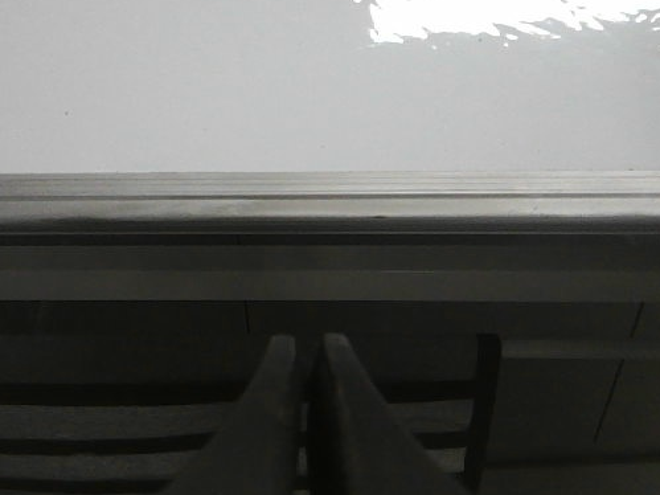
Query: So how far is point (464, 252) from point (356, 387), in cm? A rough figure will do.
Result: 16 centimeters
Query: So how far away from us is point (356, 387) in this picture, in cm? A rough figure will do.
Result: 10 centimeters
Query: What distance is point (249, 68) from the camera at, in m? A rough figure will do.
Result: 0.26 meters
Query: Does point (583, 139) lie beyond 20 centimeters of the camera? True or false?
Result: true
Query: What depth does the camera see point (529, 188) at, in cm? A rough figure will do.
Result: 24 centimeters
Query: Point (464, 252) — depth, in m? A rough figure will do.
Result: 0.25 meters
